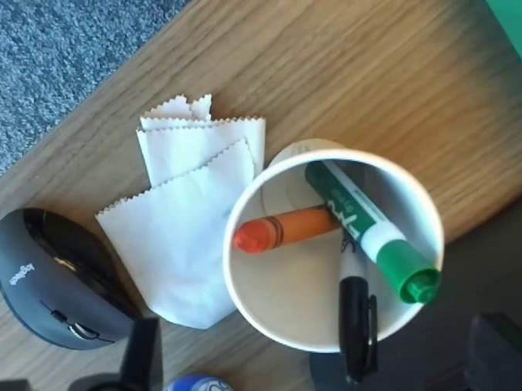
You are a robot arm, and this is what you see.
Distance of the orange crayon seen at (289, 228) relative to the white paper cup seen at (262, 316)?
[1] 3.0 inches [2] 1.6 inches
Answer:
2
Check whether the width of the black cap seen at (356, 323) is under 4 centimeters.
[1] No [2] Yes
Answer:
2
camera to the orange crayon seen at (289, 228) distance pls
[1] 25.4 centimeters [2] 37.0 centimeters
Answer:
1
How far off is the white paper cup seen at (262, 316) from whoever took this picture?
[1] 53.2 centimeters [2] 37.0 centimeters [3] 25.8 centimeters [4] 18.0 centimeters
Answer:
3
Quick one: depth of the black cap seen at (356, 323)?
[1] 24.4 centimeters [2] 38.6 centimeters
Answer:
1
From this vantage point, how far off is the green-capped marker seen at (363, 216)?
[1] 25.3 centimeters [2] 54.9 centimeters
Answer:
1
